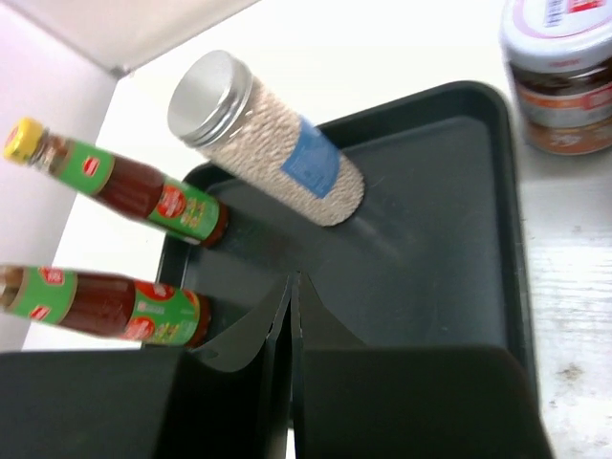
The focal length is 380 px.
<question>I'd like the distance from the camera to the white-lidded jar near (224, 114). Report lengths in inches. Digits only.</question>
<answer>7.8</answer>
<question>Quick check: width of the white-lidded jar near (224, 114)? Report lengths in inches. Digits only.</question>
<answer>2.1</answer>
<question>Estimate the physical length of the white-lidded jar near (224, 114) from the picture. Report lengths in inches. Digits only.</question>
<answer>6.0</answer>
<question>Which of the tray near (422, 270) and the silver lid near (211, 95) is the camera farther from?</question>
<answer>tray</answer>
